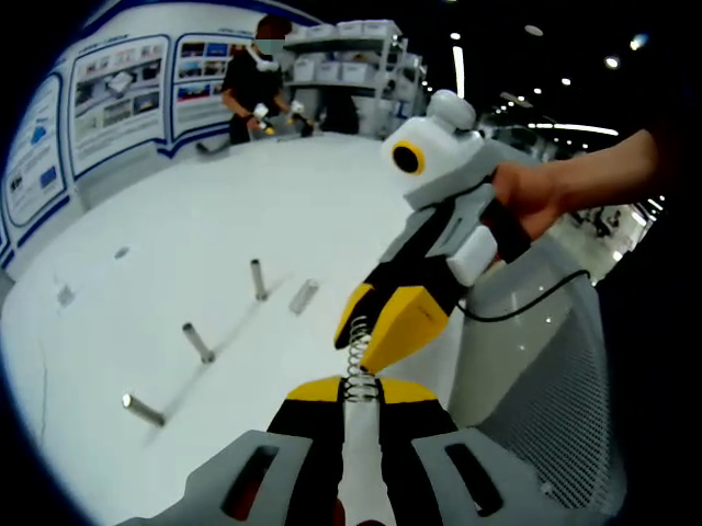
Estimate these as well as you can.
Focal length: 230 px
<question>What is the depth value of point (214, 129)? [centimetres] No need to be exact. Answer in JSON.</question>
<answer>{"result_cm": 176}</answer>
<question>Find the distance between point (185, 155) and the camera. [centimetres] No need to be exact. Answer in JSON.</question>
<answer>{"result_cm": 161}</answer>
<question>Quick sanity check: point (253, 343) more than 10 cm out from the camera? Answer in JSON.</question>
<answer>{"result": true}</answer>
<question>From where this photo was taken, how far away is point (259, 347)? [centimetres] No need to be exact. Answer in JSON.</question>
<answer>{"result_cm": 23}</answer>
<question>what depth is point (527, 333) at
[centimetres] No need to be exact. Answer in JSON.</question>
<answer>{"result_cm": 21}</answer>
<question>Give me the range from the camera to point (191, 111). [centimetres] No need to be exact. Answer in JSON.</question>
<answer>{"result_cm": 139}</answer>
